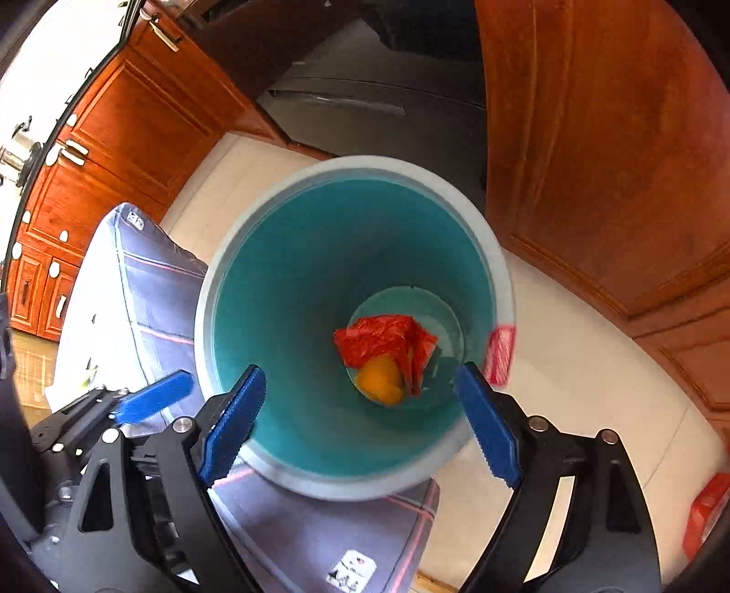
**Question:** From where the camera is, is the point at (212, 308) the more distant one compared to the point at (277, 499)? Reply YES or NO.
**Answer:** YES

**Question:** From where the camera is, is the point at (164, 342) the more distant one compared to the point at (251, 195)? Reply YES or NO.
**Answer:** NO

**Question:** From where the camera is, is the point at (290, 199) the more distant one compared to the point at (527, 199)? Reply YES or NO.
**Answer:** NO

